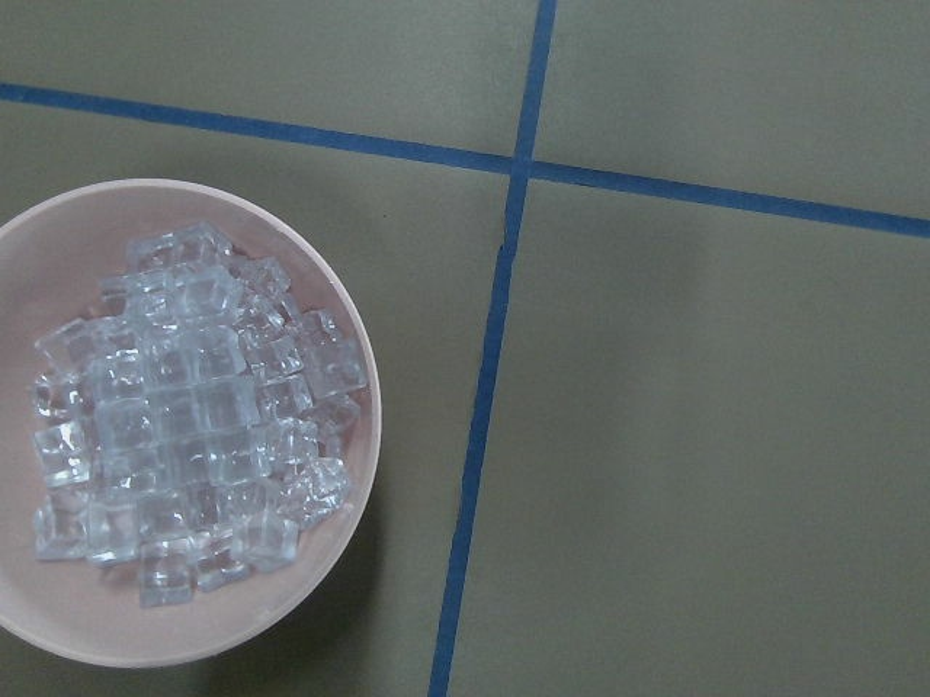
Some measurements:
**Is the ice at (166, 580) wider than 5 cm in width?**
no

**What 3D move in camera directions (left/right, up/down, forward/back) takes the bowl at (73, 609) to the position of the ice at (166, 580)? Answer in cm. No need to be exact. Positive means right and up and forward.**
3, 1, 2

